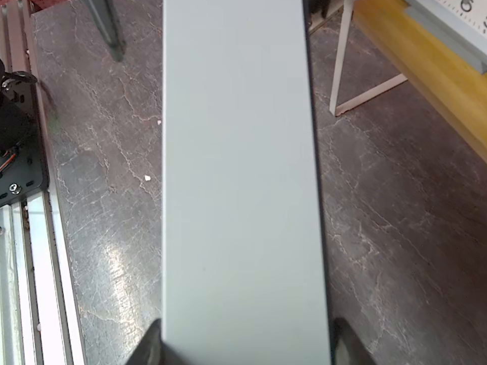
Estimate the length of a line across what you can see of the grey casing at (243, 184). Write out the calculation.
Real size ≈ 4.0 cm
Edges: (162, 187), (319, 182)
Apparent size = √((319 − 162)² + (187 − 182)²) = 157 px
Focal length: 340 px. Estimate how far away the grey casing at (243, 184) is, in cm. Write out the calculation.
Distance from the camera = focal length × real size ÷ apparent size = 340 × 4.0 ÷ 157 = 8.7 cm
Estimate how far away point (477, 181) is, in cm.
38.7
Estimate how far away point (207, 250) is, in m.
0.08
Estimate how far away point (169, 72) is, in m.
0.09
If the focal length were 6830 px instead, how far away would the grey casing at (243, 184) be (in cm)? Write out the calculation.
Distance from the camera = focal length × real size ÷ apparent size = 6830 × 4.0 ÷ 157 = 174.0 cm
